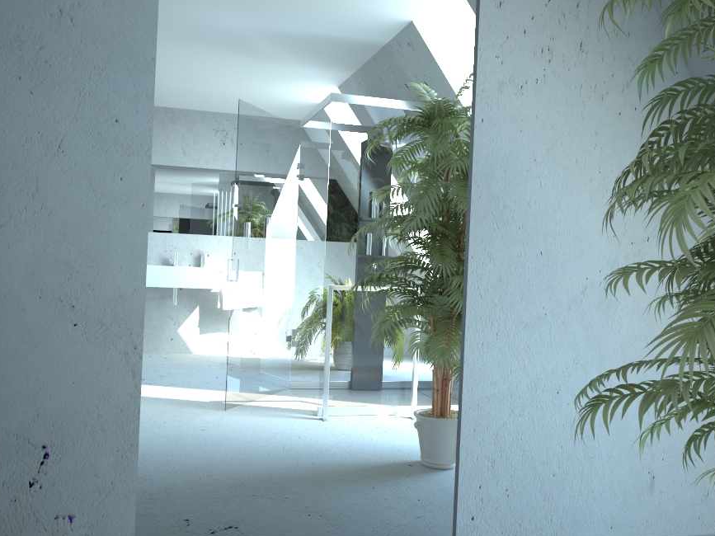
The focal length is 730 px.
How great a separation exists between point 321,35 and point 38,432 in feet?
5.10

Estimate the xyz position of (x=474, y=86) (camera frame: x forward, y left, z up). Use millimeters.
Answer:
(2611, -419, 650)

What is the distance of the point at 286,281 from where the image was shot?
2443 millimetres

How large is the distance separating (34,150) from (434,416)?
5.18 ft

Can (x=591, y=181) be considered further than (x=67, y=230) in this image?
Yes

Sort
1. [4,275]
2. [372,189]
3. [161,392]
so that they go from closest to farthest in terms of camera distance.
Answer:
[4,275] → [161,392] → [372,189]

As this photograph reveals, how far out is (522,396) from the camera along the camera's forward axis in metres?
2.67

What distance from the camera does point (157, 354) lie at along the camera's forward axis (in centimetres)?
234

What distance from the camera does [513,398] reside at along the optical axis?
105 inches

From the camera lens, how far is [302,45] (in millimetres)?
2443

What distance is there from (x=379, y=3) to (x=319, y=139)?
522mm

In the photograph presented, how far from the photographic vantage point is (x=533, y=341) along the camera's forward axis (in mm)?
2679

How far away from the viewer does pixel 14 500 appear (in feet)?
7.27

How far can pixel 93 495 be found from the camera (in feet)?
7.47

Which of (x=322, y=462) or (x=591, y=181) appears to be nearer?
(x=322, y=462)

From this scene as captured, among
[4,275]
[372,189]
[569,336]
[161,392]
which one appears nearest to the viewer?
[4,275]

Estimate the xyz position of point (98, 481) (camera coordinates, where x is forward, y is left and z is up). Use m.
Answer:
(2.28, 0.81, -0.66)

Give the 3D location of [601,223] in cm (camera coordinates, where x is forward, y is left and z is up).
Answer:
(275, -92, 17)

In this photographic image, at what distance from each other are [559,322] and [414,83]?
1.02m

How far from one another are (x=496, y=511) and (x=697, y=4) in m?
1.82

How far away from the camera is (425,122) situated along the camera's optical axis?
8.42ft

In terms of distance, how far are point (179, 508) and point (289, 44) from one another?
1562 mm
